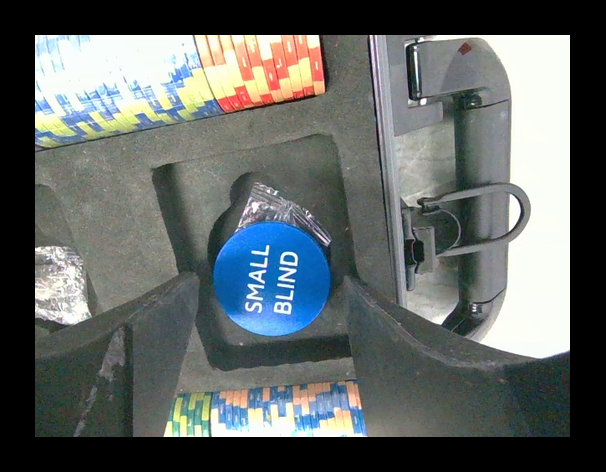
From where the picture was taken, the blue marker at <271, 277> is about fourteen centimetres away.
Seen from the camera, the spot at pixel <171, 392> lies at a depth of twelve centimetres.
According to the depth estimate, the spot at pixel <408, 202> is eighteen centimetres from the camera.
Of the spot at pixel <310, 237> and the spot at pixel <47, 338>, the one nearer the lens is the spot at pixel <47, 338>.
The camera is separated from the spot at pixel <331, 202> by fourteen centimetres.
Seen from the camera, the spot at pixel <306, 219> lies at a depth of fifteen centimetres.
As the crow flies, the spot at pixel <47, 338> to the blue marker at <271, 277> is eight centimetres.
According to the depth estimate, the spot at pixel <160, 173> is thirteen centimetres from the camera.
